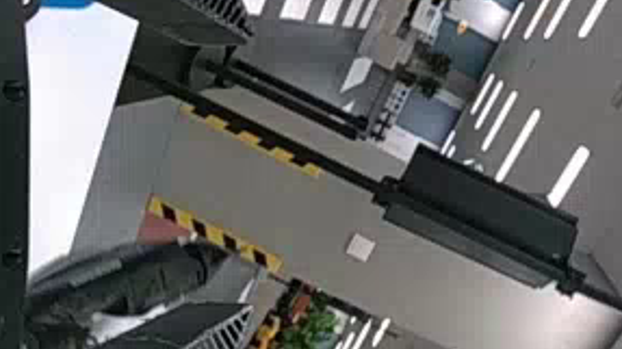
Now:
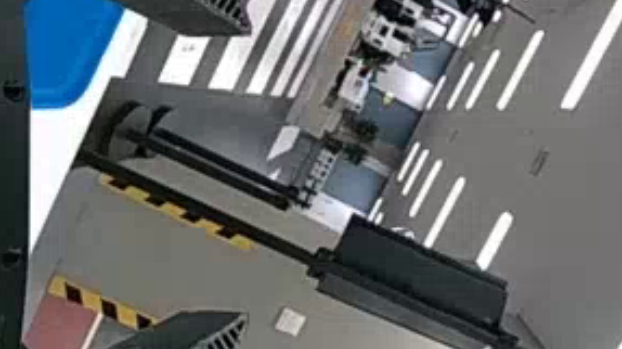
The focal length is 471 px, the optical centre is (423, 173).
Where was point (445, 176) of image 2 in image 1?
[519, 109]
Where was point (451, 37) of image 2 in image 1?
out of view
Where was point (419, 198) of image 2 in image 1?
[492, 131]
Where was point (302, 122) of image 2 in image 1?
[374, 54]
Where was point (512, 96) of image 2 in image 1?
[596, 22]
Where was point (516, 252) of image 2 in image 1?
[593, 189]
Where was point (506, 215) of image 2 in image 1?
[582, 150]
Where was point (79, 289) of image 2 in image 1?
[173, 209]
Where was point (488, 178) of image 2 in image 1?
[567, 111]
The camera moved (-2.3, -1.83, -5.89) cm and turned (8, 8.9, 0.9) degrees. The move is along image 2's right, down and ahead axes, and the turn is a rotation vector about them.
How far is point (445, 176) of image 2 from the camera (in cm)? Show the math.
Match in image 1: (519, 109)
Lens distortion: small
With the camera's turn undone = (519, 109) rotated by (-8, -8.9, -0.9) degrees = (443, 175)
Shift in x = 443 - 445 = -2 px, too small to triangulate
Depth ~ 769.0 cm
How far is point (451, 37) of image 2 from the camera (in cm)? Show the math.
Match in image 1: out of view, so can't triangulate
Depth ~ 1162.9 cm
